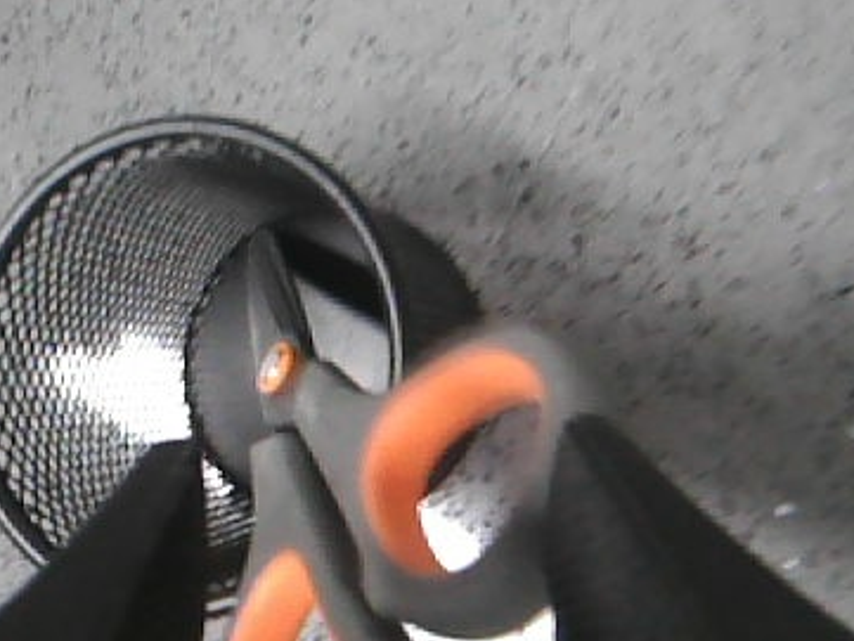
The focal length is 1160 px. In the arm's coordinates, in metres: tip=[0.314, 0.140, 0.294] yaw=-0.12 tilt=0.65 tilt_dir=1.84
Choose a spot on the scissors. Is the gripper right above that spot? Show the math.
Scissors: at (348, 460)
Spot straight below the gripper: (583, 485)
Gap right in the picture ≈ -0.016 m
Gap up in the picture ≈ 0.006 m
Picture right, in the arm's axes = (cos(yaw), sin(yaw)) = (cos(-0.12), sin(-0.12)) = (0.993, -0.120)
Picture up, in the arm's axes = (-sin(yaw), cos(yaw)) = (0.120, 0.993)
Move = gap right * picture right + gap up * picture up = -0.016 * (0.993, -0.120) + 0.006 * (0.120, 0.993) = (-0.015, 0.008) m
New position = tip + move = (0.314, 0.140) + (-0.015, 0.008) = (0.299, 0.148) m
Distance to move = sqrt((-0.015)^2 + 0.008^2) = 0.017 m
Lined up (within 0.02 m)? 0.017 < 0.02, so yes
